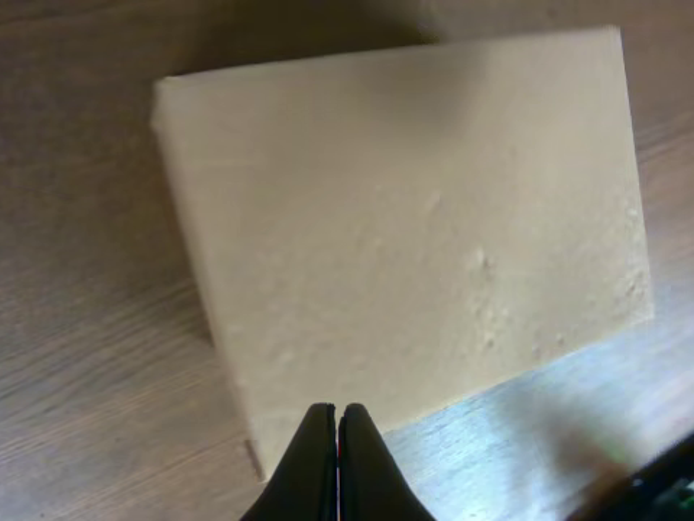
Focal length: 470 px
Prompt: Quick one: the surface at (148, 74) or the surface at (554, 52), which is farther out from the camera? Reply in plain English.
Response: The surface at (148, 74).

Prompt: Quick one: the surface at (430, 440) or the surface at (54, 256), which is farther out from the camera? Reply in plain English.
Response: The surface at (430, 440).

Prompt: Quick one: the surface at (252, 491) or the surface at (619, 93), which is farther out from the camera? Reply in plain English.
Response: The surface at (252, 491).

Prompt: From where this photo was taken, how far away is the surface at (435, 361)? (Unit: inches) Reply in plain English.
Response: Close to 7.7 inches.

Prompt: What is the distance between the surface at (435, 361) and the surface at (619, 93), measured point to point? (Unit: inches) Reply in plain English.
Response: Close to 5.8 inches.

Prompt: Checking: how far is the surface at (430, 440) from the surface at (148, 74)? (Unit: inches) Reply in plain English.
Response: Around 11.6 inches, point to point.

Prompt: How far is the surface at (252, 491) away from the surface at (54, 256)? (Unit: inches) Reply in plain English.
Response: Estimated: 7.1 inches.

